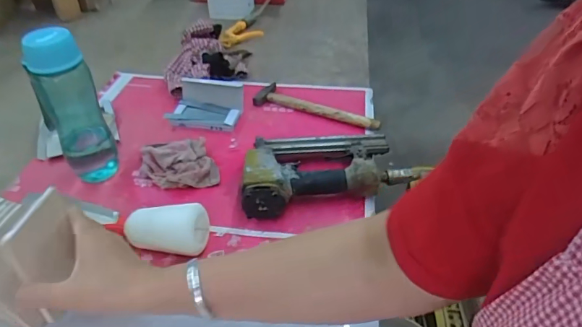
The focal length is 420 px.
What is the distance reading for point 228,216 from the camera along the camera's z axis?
1.940ft

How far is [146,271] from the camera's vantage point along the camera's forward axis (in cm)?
39.7

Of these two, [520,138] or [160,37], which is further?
[160,37]

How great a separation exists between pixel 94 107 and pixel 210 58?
1.012ft

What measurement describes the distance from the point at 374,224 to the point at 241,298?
134mm

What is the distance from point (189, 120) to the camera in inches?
30.41

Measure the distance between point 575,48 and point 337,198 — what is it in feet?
1.400

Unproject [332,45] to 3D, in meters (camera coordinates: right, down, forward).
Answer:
(0.099, -0.295, 1.051)

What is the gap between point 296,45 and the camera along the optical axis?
1079 mm

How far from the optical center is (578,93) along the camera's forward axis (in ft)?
0.665

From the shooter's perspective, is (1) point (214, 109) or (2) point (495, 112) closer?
(2) point (495, 112)

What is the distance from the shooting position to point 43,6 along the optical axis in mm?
1230

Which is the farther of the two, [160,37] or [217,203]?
[160,37]

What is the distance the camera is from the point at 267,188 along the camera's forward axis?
55.7cm

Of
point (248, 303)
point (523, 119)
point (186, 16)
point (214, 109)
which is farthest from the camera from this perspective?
point (186, 16)

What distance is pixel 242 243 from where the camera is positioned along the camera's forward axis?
554 mm

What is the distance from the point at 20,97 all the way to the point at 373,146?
71.4 centimetres

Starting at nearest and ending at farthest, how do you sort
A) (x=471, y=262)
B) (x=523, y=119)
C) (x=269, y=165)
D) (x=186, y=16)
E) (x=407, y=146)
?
(x=523, y=119) → (x=471, y=262) → (x=269, y=165) → (x=186, y=16) → (x=407, y=146)

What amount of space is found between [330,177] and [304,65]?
46.9 cm

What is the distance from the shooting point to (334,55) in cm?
101.3

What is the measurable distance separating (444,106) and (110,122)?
5.931ft

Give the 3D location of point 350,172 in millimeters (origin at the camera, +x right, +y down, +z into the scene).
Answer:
(81, 13, 595)

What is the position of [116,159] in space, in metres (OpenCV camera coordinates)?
(-0.293, -0.008, 0.686)
